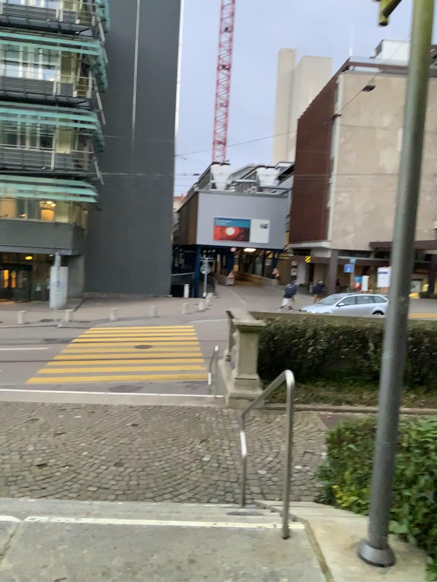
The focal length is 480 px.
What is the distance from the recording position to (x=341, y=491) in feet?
12.6

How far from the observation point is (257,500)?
462 centimetres

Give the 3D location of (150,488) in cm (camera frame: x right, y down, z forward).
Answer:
(-61, 184, 435)

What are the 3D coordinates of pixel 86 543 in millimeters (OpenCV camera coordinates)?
(-720, 1422, 2658)

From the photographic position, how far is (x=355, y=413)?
4.50 meters

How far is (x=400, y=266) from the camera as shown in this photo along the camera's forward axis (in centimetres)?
256

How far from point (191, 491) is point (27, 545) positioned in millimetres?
2116

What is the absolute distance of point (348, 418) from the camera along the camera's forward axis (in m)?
4.51

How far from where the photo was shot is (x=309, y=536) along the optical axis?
2869 mm

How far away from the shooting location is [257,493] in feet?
15.5

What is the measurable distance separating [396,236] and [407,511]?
1742 millimetres

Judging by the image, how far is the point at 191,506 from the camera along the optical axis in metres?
3.21

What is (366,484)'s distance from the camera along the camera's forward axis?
3.79 meters

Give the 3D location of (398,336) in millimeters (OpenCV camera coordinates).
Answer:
(966, 278, 2588)
